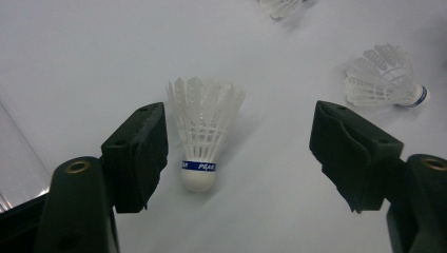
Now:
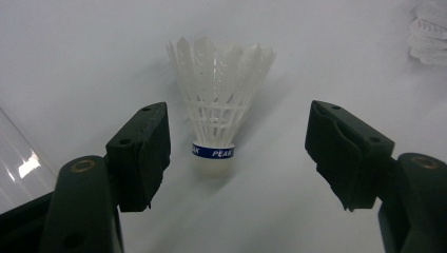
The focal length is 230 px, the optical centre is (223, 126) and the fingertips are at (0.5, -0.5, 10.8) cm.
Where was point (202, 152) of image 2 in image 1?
[191, 165]
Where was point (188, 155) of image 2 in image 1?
[178, 173]
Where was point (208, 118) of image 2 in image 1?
[195, 137]
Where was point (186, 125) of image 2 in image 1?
[178, 149]
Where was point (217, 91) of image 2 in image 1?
[203, 116]
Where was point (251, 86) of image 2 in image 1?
[228, 114]
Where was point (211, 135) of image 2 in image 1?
[198, 152]
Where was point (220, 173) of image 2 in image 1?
[206, 184]
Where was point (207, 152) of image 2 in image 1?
[194, 165]
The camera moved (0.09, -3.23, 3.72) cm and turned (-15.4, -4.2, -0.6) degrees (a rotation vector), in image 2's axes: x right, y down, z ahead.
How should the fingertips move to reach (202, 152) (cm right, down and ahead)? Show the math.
Match in image 1: (191, 165)
Lens distortion: small
Without the rotation = (191, 165) rotated by (15.4, 4.2, 0.6) degrees = (208, 102)
Parallax in y = 102 - 152 = -50 px
Pixels from centre = 102 - 126 = -24 px
Depth = (focal length * move down - pixels from centre * move ahead) / parallax = (230 * (-3.23) - (-24) * 3.72) / (-50) = (-742.9 - (-89.28)) / (-50) = -653.62 / (-50) = 13.1 cm
Right of the camera = (x - centre x) * depth / focal length = (202 - 223) * 13.1 / 230 = -1.2 cm
Down from the camera = (y - centre y) * depth / focal length = (152 - 126) * 13.1 / 230 = 1.5 cm
From the fingertips = (right, down, depth) - fingertips = (-1.2, 1.5, 13.1) - (0.5, -0.5, 10.8) = (-1.7, 2.0, 2.3) cm
Would closing now pinch that exact spot? no
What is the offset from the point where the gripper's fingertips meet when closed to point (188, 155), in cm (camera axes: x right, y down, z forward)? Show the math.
Match in image 1: (178, 173)
Lens distortion: small
Without the rotation = (178, 173) rotated by (15.4, 4.2, 0.6) degrees = (196, 110)
Parallax in y = 110 - 155 = -45 px
Pixels from centre = 110 - 126 = -16 px
Depth = (focal length * move down - pixels from centre * move ahead) / parallax = (230 * (-3.23) - (-16) * 3.72) / (-45) = (-742.9 - (-59.52)) / (-45) = -683.38 / (-45) = 15.2 cm
Right of the camera = (x - centre x) * depth / focal length = (188 - 223) * 15.2 / 230 = -2.3 cm
Down from the camera = (y - centre y) * depth / focal length = (155 - 126) * 15.2 / 230 = 1.9 cm
From the fingertips = (right, down, depth) - fingertips = (-2.3, 1.9, 15.2) - (0.5, -0.5, 10.8) = (-2.8, 2.4, 4.4) cm
Would closing now pinch that exact spot? no
